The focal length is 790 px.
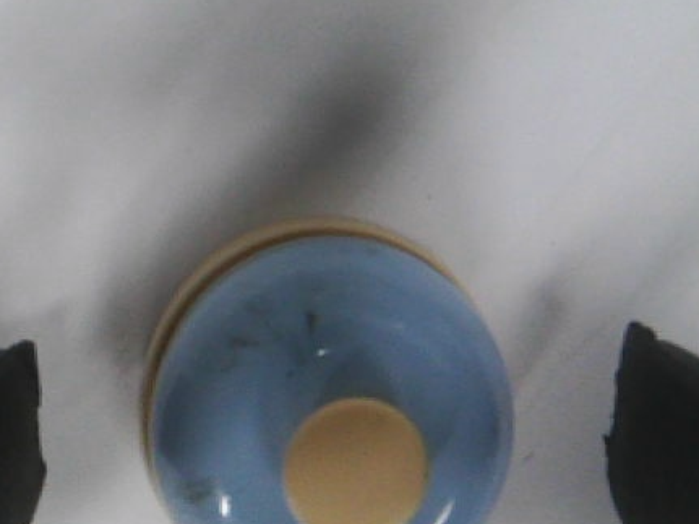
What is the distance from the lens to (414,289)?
0.12 m

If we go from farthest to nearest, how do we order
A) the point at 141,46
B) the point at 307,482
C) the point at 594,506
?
1. the point at 594,506
2. the point at 141,46
3. the point at 307,482

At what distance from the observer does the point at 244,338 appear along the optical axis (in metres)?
0.12

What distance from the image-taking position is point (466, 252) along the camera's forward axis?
0.15 metres

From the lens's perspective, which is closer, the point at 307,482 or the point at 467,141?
the point at 307,482

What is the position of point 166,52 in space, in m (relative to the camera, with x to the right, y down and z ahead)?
(-0.032, -0.036, 0.135)

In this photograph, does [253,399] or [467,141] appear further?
[467,141]

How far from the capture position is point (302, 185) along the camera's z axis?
141 mm

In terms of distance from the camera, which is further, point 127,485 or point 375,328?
point 127,485

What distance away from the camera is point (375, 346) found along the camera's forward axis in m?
0.12

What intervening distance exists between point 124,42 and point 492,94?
0.217 ft

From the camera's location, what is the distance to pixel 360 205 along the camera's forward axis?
0.14 m

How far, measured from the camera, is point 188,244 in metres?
0.14

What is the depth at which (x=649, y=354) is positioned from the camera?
0.10m

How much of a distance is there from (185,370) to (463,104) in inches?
2.70

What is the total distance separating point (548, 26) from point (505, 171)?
1.09 inches

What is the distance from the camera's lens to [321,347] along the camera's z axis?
11.6cm

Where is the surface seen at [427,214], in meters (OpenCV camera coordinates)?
(0.014, -0.009, 0.146)

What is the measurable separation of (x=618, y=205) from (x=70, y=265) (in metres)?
0.10

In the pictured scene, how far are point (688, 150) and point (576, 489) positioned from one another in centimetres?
6.8

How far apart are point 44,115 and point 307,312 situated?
58mm

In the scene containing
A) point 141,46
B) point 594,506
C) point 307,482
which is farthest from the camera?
point 594,506

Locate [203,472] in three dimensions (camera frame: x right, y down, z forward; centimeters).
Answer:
(-2.1, 3.0, 11.6)
